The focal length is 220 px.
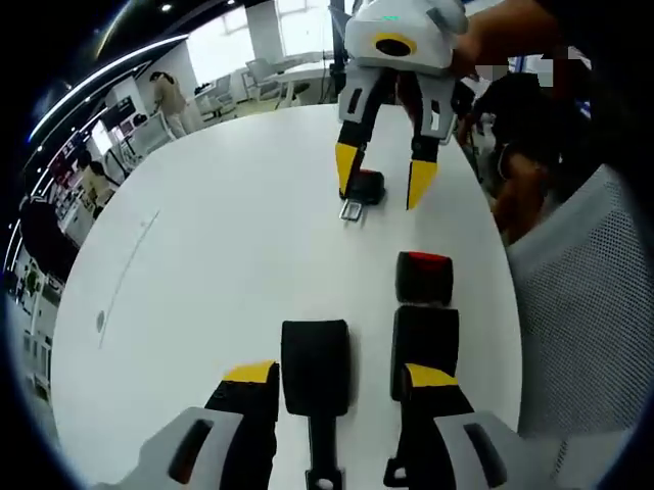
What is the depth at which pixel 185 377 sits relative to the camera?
0.16 m

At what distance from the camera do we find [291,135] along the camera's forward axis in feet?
1.29

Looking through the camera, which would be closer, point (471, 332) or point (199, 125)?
point (471, 332)

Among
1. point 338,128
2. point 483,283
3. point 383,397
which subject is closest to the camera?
point 383,397

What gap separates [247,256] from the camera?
0.766ft

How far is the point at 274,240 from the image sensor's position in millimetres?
242

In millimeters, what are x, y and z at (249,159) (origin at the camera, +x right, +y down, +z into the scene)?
(-161, -186, 353)

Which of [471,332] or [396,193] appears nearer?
[471,332]

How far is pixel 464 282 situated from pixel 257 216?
25.8 cm

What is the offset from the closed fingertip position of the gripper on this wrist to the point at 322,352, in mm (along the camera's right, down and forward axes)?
(-13, 10, 32)

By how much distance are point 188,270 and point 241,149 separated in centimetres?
29.2

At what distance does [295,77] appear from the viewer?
1.36m

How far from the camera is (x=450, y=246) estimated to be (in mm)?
218

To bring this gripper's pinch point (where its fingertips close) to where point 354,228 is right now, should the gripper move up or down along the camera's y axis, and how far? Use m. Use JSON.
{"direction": "up", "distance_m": 0.093}

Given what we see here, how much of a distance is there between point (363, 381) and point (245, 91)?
4.42 metres

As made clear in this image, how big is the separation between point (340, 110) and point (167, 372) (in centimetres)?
32.9

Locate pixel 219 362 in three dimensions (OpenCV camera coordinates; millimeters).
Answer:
(-114, 102, 172)

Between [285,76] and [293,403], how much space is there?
2.15m

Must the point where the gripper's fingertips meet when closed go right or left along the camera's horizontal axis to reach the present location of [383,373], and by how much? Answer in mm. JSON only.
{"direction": "right", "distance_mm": 37}

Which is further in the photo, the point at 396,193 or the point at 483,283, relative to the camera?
the point at 396,193

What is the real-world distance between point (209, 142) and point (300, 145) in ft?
1.03

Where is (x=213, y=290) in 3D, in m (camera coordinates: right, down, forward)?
(-0.138, 0.035, 0.214)

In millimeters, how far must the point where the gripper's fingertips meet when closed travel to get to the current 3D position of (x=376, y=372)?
66

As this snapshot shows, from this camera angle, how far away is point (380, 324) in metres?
0.18

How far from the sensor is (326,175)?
0.30 metres

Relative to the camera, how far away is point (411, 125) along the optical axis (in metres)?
0.40

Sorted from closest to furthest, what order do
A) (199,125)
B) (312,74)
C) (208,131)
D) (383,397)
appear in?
(383,397) < (208,131) < (312,74) < (199,125)
